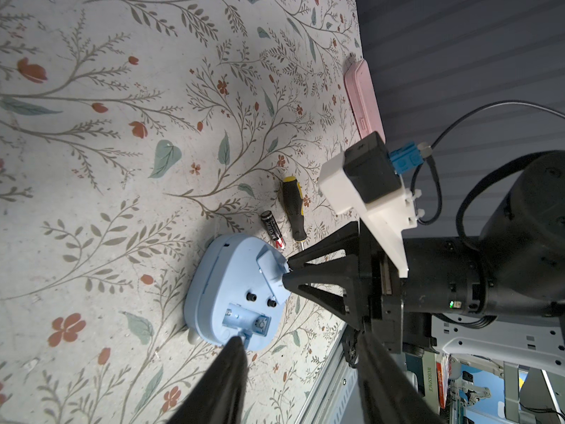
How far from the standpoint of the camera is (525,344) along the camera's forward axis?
0.300 meters

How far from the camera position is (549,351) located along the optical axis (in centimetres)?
28.3

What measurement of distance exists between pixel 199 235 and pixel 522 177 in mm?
223

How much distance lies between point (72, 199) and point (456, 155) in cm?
70.0

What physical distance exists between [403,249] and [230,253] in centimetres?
13.3

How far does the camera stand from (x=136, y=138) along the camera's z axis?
0.594 ft

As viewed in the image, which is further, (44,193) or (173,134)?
(173,134)

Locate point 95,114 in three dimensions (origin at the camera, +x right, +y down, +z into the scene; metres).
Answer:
(-0.121, -0.059, 0.163)

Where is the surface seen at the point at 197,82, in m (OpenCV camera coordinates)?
(-0.075, -0.110, 0.221)

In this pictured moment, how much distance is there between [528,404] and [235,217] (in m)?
0.939

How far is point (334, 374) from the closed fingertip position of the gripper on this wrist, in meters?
0.388

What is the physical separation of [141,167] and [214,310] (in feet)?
0.369

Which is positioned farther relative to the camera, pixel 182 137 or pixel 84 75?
pixel 182 137

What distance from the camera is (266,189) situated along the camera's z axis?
0.287 m

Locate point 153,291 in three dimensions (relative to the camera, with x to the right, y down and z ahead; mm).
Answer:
(-96, 56, 186)

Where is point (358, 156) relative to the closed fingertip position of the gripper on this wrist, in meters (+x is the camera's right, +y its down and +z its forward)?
(0.037, -0.080, 0.040)

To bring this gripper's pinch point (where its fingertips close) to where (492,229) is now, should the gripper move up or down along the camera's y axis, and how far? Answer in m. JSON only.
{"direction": "up", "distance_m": 0.040}

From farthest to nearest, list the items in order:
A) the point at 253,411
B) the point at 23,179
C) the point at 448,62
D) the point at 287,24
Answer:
the point at 448,62
the point at 287,24
the point at 253,411
the point at 23,179

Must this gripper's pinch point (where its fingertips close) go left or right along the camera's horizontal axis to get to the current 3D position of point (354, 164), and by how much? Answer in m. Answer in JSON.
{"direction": "right", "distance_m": 0.035}

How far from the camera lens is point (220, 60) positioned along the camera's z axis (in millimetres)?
241

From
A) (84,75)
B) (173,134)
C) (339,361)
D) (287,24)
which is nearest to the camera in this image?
(84,75)

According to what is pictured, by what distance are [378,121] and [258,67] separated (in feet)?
1.205

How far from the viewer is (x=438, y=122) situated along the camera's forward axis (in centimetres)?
55.7

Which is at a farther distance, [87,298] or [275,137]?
[275,137]

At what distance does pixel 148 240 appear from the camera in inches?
7.28

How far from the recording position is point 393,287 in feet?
0.495

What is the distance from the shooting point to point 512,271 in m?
0.129
